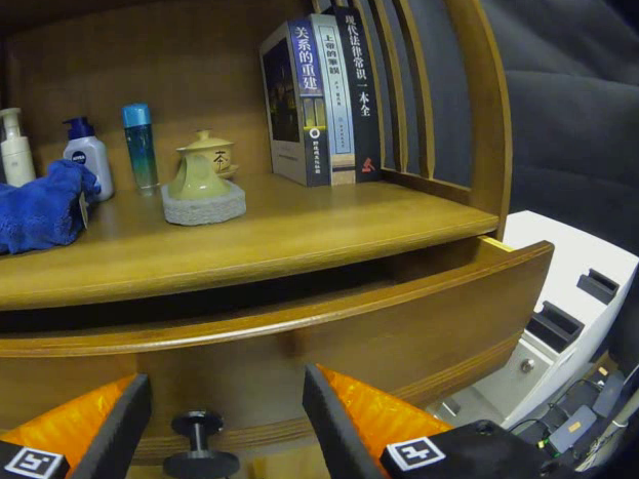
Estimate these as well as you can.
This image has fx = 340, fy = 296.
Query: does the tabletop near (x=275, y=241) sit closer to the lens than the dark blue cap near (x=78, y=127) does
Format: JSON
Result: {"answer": true}
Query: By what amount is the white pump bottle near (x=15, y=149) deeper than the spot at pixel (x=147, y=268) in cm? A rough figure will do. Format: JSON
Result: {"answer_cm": 12}
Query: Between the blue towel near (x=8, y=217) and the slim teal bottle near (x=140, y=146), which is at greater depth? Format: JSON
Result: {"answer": "slim teal bottle"}
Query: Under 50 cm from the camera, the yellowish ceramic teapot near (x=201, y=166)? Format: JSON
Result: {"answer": true}
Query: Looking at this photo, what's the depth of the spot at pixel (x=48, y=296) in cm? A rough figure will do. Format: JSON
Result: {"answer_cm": 15}
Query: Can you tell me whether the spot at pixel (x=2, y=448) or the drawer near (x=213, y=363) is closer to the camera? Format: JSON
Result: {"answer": "spot at pixel (x=2, y=448)"}
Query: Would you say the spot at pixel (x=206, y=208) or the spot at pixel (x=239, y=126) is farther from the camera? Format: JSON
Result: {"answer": "spot at pixel (x=239, y=126)"}
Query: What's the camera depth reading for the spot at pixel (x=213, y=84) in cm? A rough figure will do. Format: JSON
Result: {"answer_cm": 47}
